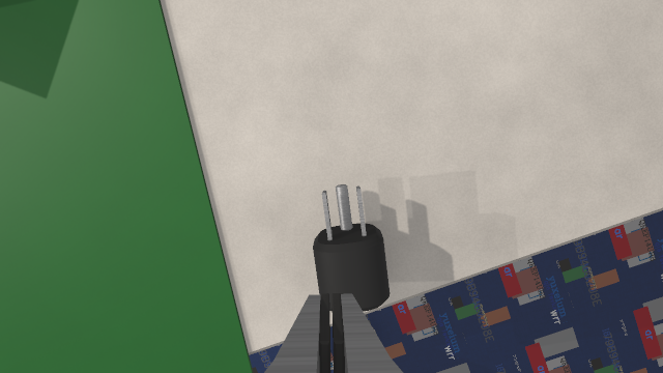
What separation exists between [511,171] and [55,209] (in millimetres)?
192

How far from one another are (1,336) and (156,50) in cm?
14.5

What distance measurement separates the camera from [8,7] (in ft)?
0.56

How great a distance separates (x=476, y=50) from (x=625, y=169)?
0.259 feet

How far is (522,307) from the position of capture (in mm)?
1072

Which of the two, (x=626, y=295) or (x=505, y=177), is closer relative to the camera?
(x=505, y=177)

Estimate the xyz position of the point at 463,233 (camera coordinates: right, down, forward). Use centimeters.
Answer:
(5.6, 2.0, 18.2)

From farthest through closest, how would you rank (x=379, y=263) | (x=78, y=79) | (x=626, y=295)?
1. (x=626, y=295)
2. (x=78, y=79)
3. (x=379, y=263)

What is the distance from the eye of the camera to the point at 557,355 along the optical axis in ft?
3.57

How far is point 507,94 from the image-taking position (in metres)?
0.17

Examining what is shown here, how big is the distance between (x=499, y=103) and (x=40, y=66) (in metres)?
0.19

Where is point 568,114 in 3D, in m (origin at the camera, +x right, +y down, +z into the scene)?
(0.096, -0.029, 0.174)

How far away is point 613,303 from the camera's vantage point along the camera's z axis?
3.493 ft

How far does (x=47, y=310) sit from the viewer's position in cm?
18.9

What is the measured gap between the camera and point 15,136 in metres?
0.18

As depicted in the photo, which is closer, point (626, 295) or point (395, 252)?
point (395, 252)

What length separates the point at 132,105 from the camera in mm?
175
